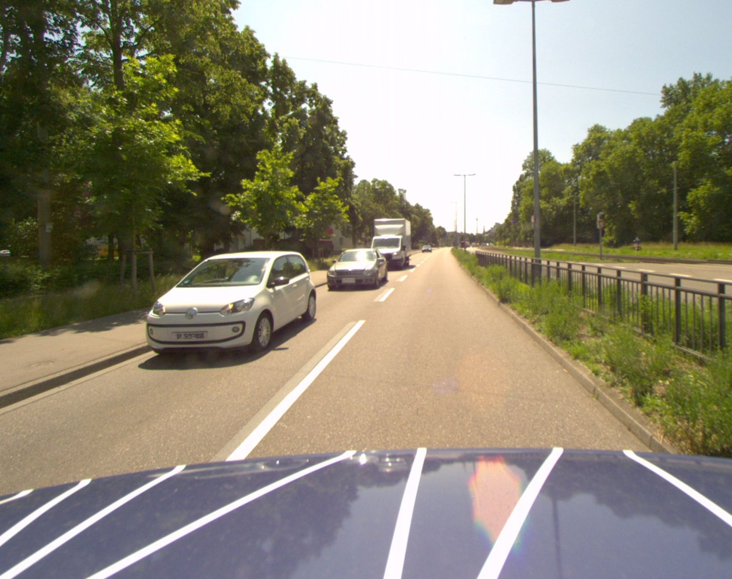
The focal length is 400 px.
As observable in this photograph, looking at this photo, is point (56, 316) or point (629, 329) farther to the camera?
point (56, 316)

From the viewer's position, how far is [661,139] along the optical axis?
53236mm

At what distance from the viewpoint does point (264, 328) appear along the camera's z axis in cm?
636

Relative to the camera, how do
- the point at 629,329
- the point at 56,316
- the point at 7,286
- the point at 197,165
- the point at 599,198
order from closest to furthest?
1. the point at 629,329
2. the point at 56,316
3. the point at 7,286
4. the point at 197,165
5. the point at 599,198

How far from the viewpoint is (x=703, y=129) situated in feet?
167

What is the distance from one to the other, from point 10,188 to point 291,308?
10.2m

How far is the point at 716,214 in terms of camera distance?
45.8 metres

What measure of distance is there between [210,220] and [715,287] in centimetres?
2529

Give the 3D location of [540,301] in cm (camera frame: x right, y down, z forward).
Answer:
(332, 23, 726)

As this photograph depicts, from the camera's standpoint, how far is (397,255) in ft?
79.4

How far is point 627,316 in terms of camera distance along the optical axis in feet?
19.0

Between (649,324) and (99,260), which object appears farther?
(99,260)

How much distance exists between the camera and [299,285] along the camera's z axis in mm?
8107

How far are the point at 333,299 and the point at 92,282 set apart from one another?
8316 mm

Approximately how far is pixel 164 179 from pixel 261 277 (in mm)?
5060

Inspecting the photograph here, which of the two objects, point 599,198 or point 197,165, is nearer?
point 197,165

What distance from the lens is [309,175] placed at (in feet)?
123

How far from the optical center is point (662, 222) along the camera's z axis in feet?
175

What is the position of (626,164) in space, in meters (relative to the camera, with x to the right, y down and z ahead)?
(39.73, -18.83, 54.70)

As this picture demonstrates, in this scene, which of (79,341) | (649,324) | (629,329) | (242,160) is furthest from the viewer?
(242,160)

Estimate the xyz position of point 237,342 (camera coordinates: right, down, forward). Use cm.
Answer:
(-169, 69, 591)

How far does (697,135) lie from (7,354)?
66.2 metres

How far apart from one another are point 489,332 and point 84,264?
47.5 ft
